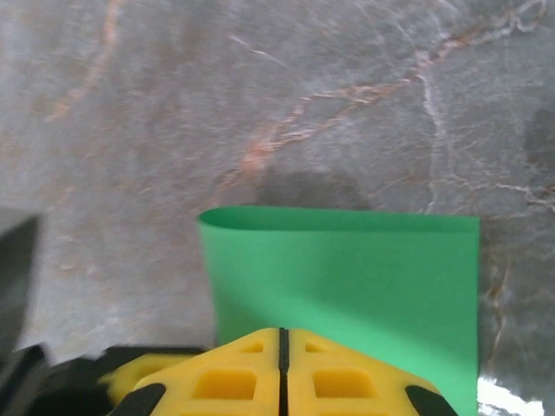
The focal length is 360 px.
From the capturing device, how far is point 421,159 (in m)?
0.092

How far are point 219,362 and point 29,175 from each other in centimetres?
27.4

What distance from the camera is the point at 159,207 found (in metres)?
0.170

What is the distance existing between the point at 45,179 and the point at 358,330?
0.246 meters

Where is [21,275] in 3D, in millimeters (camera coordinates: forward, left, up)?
(109, 77, -20)

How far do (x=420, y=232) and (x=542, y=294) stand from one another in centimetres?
2.9

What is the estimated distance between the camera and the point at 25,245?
10.7cm

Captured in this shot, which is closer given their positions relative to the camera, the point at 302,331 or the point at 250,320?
the point at 302,331

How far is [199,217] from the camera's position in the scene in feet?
0.461

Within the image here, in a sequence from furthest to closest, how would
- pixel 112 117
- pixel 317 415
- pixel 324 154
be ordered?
1. pixel 112 117
2. pixel 324 154
3. pixel 317 415

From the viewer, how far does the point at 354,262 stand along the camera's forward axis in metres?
0.104

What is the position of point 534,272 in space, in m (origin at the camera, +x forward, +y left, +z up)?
(0.080, -0.058, -0.015)

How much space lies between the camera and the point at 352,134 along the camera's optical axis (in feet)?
0.340

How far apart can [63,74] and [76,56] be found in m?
0.021

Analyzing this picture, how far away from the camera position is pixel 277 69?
4.61 inches

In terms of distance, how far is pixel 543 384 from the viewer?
3.21 inches

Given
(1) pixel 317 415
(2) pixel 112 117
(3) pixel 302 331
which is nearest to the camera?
(1) pixel 317 415

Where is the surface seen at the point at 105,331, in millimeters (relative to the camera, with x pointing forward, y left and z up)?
(226, 108, -78)

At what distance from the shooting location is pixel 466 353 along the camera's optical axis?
90 mm

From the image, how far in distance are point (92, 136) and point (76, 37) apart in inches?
2.16

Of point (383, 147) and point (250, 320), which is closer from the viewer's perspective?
point (383, 147)

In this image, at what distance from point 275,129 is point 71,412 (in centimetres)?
11.2

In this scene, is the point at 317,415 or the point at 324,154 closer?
the point at 317,415
